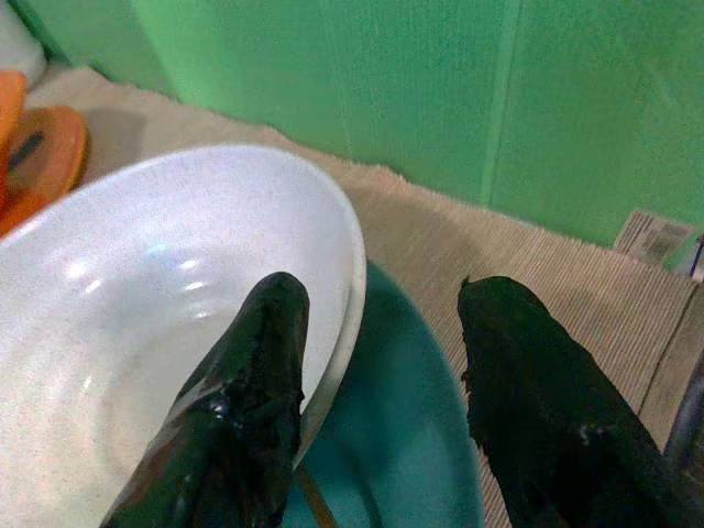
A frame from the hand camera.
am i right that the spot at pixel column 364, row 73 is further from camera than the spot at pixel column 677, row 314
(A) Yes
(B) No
(A)
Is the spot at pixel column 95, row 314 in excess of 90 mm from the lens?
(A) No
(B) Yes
(B)
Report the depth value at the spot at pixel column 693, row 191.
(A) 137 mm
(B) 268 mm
(A)
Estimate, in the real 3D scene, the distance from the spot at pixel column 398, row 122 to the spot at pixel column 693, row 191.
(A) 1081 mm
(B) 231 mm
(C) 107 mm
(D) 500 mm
(C)
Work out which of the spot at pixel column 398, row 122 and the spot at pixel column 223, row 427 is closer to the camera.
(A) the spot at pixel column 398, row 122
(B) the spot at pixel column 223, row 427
(B)
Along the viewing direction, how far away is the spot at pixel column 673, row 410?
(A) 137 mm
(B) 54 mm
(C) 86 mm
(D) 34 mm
(A)
